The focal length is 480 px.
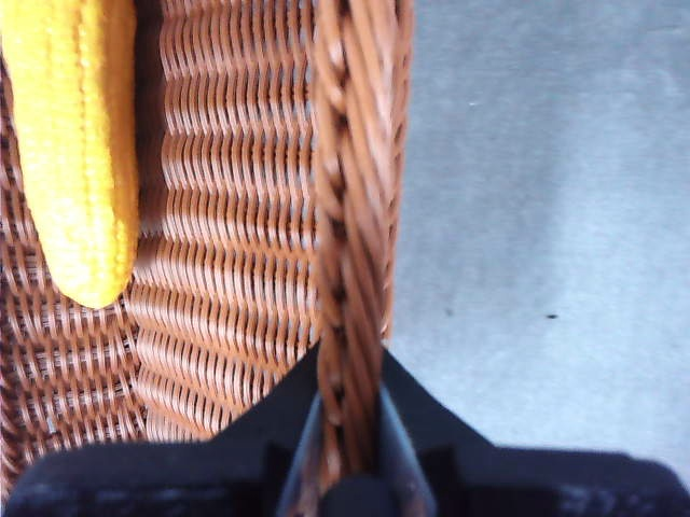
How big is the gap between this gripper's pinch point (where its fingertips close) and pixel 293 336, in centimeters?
5.7

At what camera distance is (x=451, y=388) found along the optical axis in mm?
284

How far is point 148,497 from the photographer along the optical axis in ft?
0.170

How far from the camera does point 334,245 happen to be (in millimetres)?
96

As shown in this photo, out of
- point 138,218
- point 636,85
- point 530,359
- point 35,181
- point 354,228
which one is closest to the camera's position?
point 354,228

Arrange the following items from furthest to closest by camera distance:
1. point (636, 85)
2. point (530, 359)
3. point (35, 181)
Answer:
point (530, 359), point (636, 85), point (35, 181)

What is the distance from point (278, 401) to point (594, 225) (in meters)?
0.218

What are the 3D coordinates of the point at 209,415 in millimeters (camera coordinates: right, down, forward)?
(-63, 70, 214)

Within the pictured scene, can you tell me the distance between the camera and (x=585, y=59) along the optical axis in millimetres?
244

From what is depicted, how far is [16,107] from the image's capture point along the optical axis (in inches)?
7.63

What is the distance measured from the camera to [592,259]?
25.7 cm

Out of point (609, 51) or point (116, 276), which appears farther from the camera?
point (609, 51)

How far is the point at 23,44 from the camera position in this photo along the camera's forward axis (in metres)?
0.185

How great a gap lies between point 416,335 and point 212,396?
12.2 centimetres

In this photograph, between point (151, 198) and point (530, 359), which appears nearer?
point (151, 198)

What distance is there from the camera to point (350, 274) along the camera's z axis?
0.313 ft

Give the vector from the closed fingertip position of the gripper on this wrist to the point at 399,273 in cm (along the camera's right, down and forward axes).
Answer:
(2.7, -1.7, 14.7)

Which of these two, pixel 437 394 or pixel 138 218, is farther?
pixel 437 394

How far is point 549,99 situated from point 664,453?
0.200 meters

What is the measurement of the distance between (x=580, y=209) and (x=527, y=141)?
0.045m

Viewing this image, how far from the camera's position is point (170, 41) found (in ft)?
0.679

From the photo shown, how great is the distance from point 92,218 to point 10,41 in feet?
0.239

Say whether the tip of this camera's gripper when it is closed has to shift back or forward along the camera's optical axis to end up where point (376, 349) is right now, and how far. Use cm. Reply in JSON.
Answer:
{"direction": "back", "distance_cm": 3.4}

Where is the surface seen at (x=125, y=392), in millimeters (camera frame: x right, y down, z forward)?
(-117, 70, 250)

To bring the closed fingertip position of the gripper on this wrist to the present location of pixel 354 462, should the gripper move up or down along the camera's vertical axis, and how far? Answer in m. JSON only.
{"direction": "down", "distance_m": 0.018}

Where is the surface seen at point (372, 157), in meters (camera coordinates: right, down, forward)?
(0.004, -0.019, 0.091)

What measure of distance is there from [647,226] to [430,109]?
12.7 centimetres
